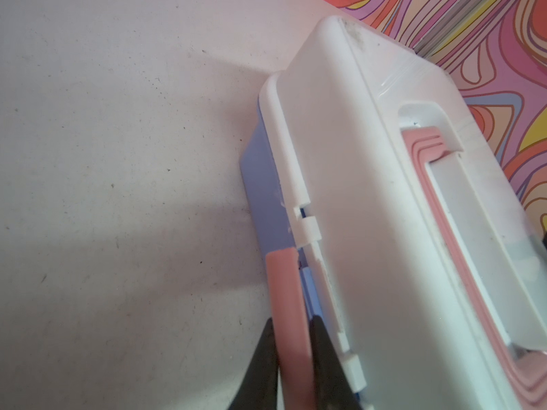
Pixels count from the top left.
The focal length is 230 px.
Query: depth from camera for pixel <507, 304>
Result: 4.1 in
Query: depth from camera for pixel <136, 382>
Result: 5.2 in
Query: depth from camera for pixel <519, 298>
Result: 4.1 in
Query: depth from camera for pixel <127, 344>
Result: 5.3 in
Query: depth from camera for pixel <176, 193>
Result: 6.9 in
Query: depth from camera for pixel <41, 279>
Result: 5.1 in
